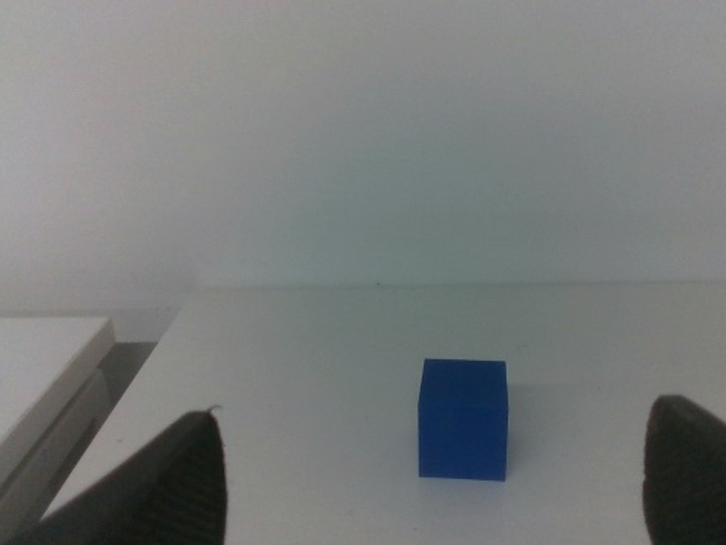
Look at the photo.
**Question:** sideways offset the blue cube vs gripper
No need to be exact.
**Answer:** right by 3 cm

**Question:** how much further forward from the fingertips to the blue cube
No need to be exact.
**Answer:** about 25 cm

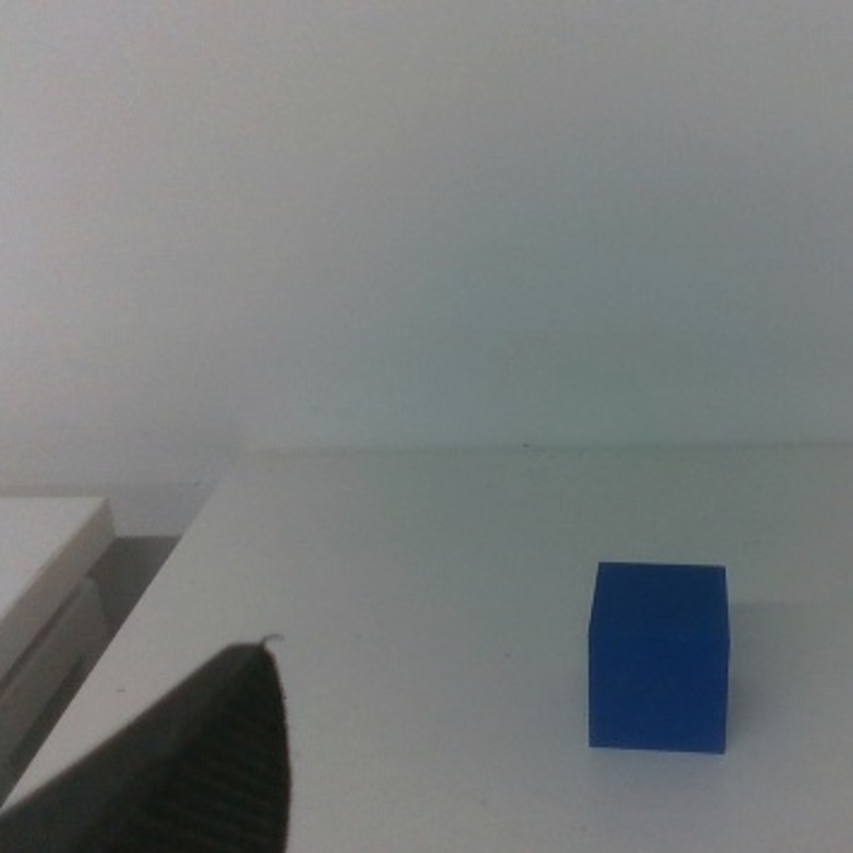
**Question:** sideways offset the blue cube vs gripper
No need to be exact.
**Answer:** right by 3 cm

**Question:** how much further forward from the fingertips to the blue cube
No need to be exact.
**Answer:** about 25 cm

